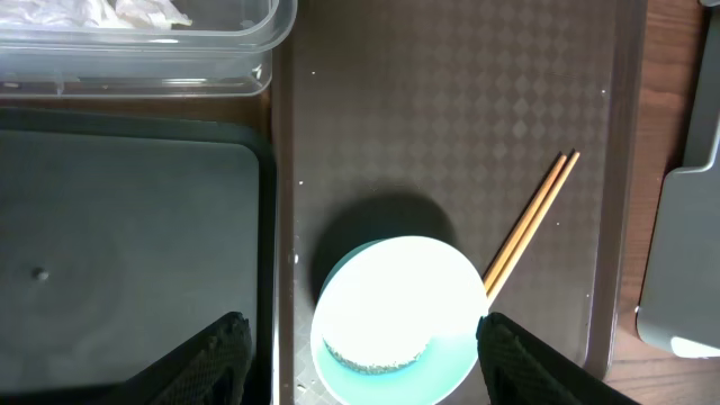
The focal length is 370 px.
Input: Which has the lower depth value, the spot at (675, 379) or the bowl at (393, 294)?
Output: The bowl at (393, 294) sits closer.
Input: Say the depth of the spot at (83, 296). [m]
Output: About 0.221 meters from the camera.
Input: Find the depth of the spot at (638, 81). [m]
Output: 0.318 meters, roughly.
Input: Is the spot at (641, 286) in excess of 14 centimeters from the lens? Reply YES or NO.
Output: YES
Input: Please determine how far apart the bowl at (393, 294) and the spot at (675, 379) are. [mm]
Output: I'd say 344 millimeters.
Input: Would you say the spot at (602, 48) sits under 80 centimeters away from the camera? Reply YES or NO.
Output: YES
